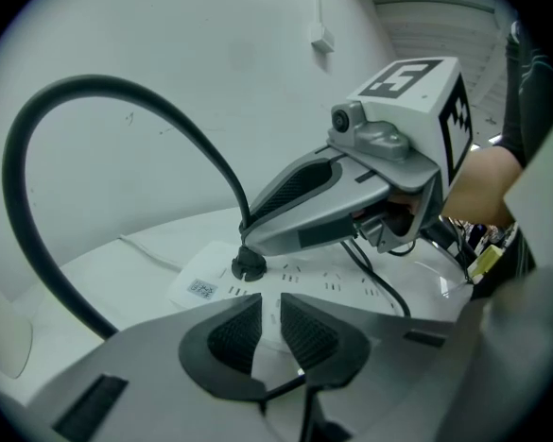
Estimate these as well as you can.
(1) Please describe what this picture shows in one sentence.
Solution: A hand-held gripper bearing printed square markers holds a black plug at a white power strip on a white table, while the jaws of another gripper appear in the foreground.
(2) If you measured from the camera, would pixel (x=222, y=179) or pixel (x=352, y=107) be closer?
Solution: pixel (x=352, y=107)
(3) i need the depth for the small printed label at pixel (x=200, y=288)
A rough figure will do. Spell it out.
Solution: twelve centimetres
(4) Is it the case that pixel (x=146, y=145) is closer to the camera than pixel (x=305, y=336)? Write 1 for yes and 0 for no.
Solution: 0
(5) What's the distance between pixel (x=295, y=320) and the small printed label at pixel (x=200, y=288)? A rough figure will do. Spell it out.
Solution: ten centimetres
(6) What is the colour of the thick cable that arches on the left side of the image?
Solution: The thick cable is black.
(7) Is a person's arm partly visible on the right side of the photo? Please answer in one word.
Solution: Yes
